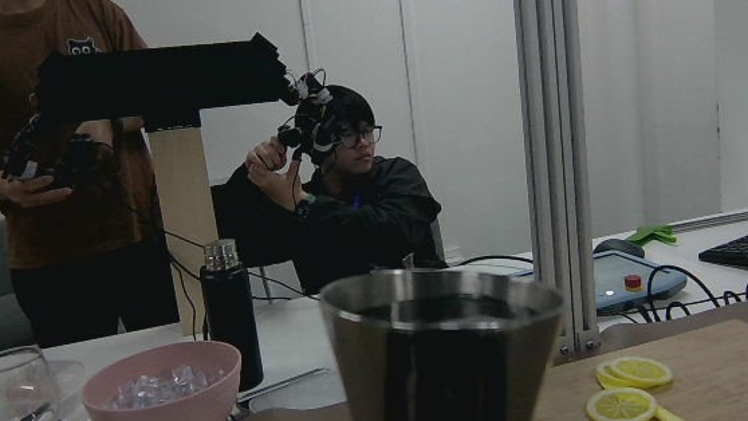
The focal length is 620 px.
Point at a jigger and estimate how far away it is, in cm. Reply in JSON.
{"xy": [443, 351], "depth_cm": 14.2}
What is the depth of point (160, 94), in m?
1.154
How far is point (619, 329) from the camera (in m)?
0.757
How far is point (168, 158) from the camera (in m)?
1.176
